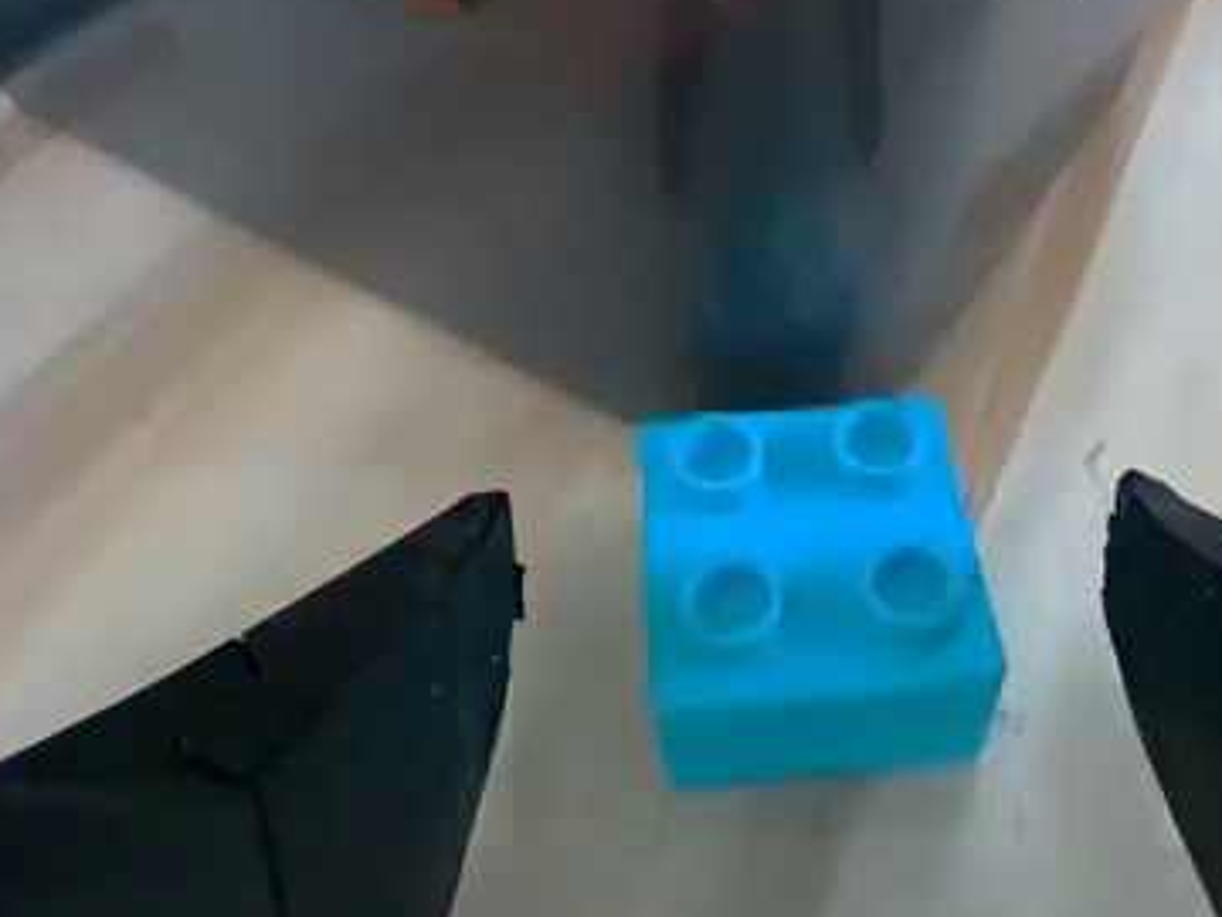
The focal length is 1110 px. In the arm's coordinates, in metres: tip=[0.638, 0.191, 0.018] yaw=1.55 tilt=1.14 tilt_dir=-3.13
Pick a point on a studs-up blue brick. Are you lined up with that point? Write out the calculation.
Studs-up blue brick: at (816, 596)
Spot straight below the gripper: (831, 548)
Offset right in the image ≈ -0.002 m
Offset up in the image ≈ -0.008 m
Image right, in the arm's axes = (cos(yaw), sin(yaw)) = (cos(1.55), sin(1.55)) = (0.021, 1.000)
Image up, in the arm's axes = (-sin(yaw), cos(yaw)) = (-1.000, 0.021)
Move = offset right × image right + offset up × image up = -0.002 × (0.021, 1.000) + (-0.008) × (-1.000, 0.021) = (0.008, -0.002) m
Target = tip + move = (0.638, 0.191) + (0.008, -0.002) = (0.646, 0.189) m
Distance to move = √(0.008² + (-0.002)²) = 0.008 m
Lined up (within 0.02 m)? 0.008 < 0.02, so yes
